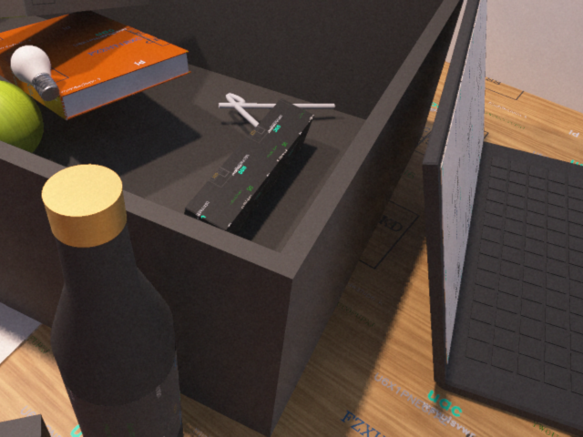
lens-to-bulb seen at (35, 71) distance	46.6 cm
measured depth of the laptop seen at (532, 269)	51.5 cm
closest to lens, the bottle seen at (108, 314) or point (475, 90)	the bottle seen at (108, 314)
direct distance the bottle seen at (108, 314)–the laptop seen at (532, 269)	39.2 cm
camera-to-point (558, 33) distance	69.2 cm
